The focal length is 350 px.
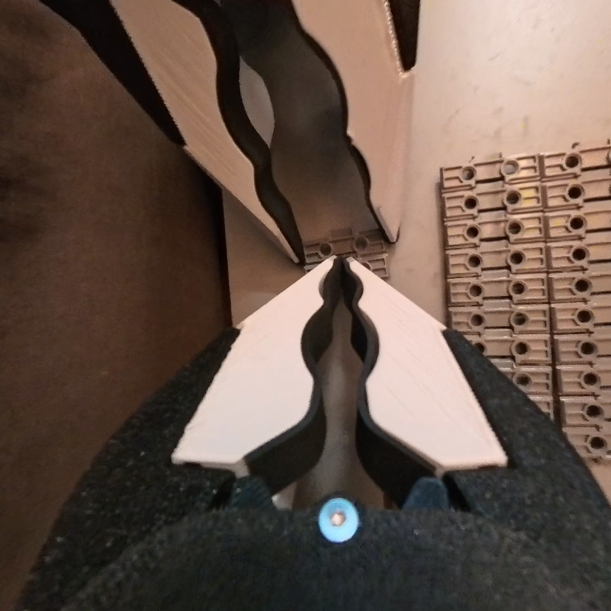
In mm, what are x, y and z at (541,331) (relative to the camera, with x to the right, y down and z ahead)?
(95, 10, 128)

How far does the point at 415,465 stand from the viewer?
65 mm

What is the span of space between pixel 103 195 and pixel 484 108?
172 millimetres

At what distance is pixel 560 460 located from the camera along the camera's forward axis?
0.059 meters

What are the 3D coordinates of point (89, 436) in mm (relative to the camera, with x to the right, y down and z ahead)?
(-87, 54, 158)

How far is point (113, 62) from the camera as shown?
0.370 ft

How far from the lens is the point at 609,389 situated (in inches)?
4.75

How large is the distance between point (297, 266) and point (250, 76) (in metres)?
0.082

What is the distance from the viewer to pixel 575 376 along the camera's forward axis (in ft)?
0.406

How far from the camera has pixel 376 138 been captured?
0.111 meters

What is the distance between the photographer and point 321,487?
16.7 centimetres

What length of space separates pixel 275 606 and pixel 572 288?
140mm

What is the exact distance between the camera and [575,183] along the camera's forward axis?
12.2cm

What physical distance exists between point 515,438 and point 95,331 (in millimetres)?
162

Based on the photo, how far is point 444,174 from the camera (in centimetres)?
14.0

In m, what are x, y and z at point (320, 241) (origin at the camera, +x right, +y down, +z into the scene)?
(0.009, -0.030, 0.162)
